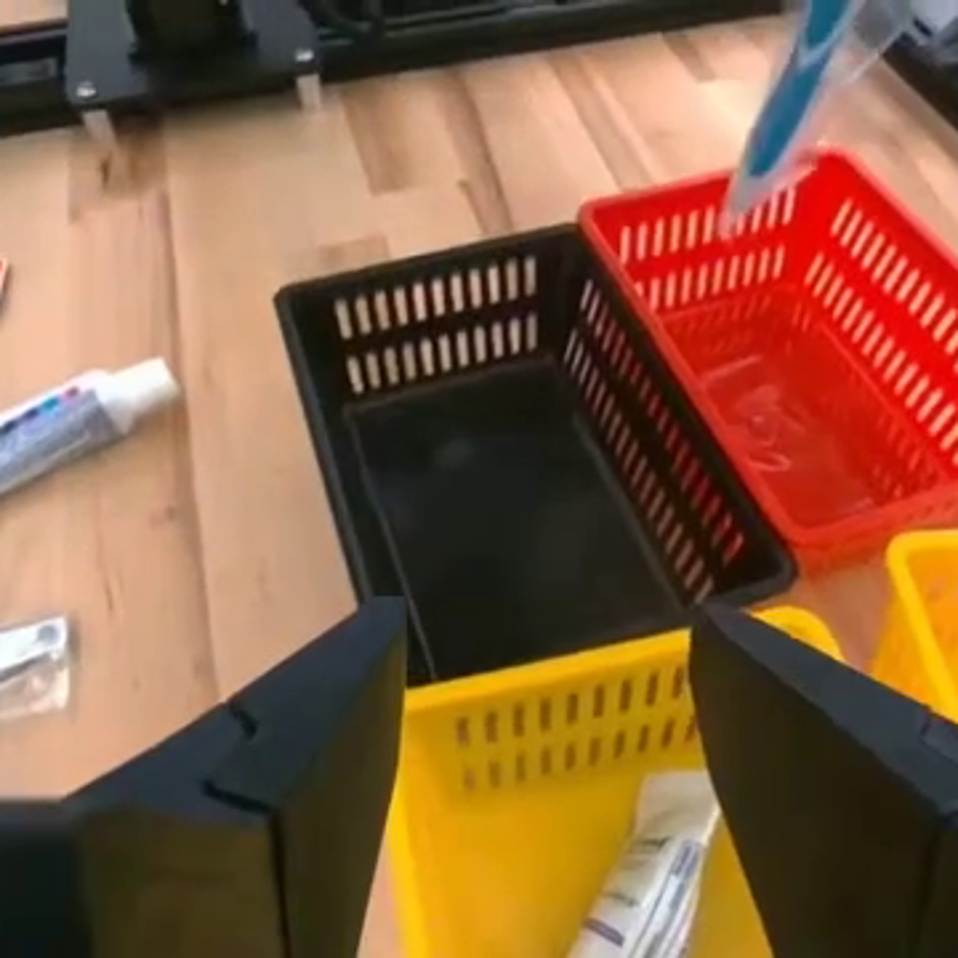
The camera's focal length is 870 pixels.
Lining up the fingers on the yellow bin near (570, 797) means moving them 1 in right and 4 in down.
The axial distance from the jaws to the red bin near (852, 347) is 9 in.
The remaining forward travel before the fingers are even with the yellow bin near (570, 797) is 4 in.
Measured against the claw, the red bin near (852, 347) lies right.
